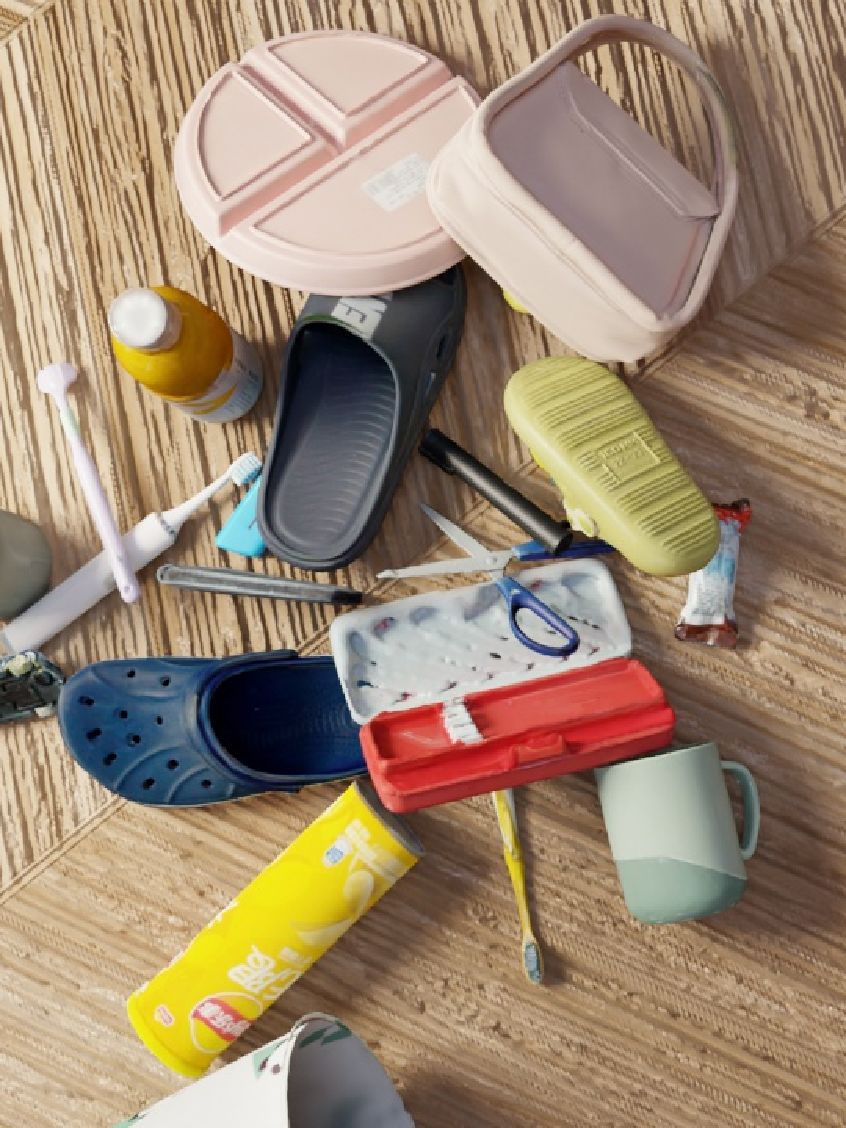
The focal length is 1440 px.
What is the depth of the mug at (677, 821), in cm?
95.1
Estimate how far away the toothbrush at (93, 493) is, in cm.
100.8
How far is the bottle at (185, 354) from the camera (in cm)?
94.1
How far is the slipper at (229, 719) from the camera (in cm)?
96.7
